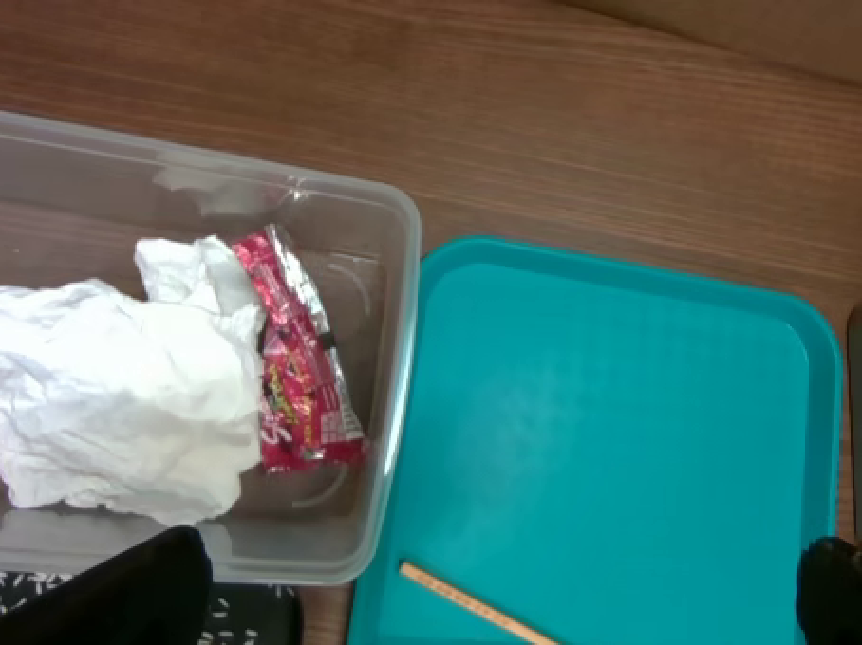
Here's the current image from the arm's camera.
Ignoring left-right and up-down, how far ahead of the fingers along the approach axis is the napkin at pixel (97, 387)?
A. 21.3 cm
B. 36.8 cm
A
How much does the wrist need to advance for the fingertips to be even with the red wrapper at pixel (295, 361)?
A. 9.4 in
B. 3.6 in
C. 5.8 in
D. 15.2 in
A
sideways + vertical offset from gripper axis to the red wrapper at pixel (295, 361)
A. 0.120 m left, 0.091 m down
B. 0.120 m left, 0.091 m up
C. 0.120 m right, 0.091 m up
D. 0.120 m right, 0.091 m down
A
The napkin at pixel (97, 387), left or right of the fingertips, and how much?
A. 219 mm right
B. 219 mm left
B
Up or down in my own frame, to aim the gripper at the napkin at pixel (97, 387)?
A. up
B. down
B
